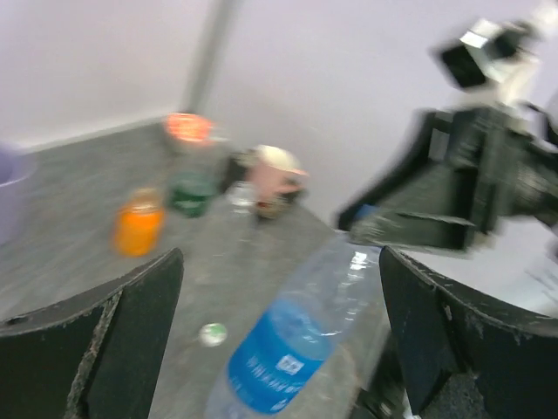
In pixel coordinates, is x of the translucent blue bottle seen at 310,316 minus x of the short orange bottle seen at 140,218 negative or positive?
Options: positive | negative
positive
Taking the top-left corner as the origin, which would have the minimum y pixel coordinate, the translucent blue bottle seen at 310,316 or the short orange bottle seen at 140,218?
Options: the short orange bottle | the translucent blue bottle
the short orange bottle
Suppose the photo fades out column by column, beginning on the right. Is the short orange bottle seen at 140,218 gone before the middle of the picture?
Options: yes | no
no
